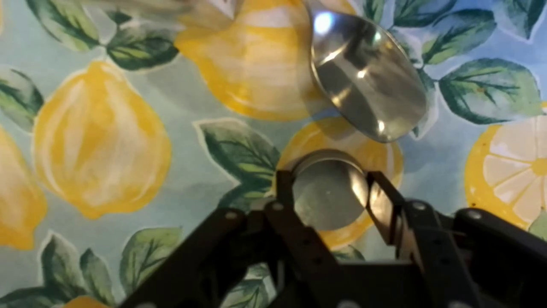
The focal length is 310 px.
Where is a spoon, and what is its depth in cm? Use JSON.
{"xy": [365, 75], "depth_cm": 13.3}
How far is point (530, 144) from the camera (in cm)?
16.5
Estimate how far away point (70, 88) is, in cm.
15.2
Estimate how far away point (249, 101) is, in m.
0.156
